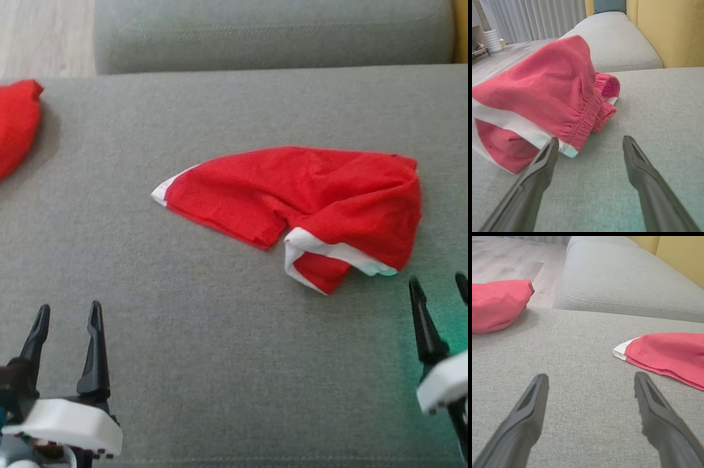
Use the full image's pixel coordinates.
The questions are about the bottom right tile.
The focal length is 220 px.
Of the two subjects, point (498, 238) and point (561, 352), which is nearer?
point (561, 352)

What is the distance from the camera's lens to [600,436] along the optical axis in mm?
204

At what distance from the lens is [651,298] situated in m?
0.653

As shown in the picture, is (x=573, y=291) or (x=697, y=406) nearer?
(x=697, y=406)

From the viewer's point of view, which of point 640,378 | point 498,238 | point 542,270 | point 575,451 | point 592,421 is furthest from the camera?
point 498,238

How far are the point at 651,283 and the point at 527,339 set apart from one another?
0.533 metres

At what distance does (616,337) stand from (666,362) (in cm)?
9.6

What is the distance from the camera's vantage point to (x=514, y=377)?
256mm

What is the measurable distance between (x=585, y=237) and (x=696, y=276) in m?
0.929

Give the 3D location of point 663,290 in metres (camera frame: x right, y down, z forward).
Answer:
(0.241, -0.198, 0.699)

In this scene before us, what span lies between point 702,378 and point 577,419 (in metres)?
0.172

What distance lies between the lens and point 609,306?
2.048 feet

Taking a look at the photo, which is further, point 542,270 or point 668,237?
point 542,270

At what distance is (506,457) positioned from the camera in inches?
2.52

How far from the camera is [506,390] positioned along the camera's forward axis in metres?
0.237

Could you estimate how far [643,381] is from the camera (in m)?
0.097

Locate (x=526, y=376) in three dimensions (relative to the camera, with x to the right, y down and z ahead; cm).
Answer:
(-7.3, 2.9, 25.9)

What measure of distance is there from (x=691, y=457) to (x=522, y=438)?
0.054 m

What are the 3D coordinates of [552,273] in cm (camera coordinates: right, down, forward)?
(-31.9, -71.2, 200.7)

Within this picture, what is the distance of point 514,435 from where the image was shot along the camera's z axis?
0.071 metres

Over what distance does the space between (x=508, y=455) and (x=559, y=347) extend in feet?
0.825

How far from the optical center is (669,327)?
42.0 cm

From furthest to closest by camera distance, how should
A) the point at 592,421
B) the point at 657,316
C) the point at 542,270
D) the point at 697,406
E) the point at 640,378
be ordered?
the point at 542,270 → the point at 657,316 → the point at 697,406 → the point at 592,421 → the point at 640,378
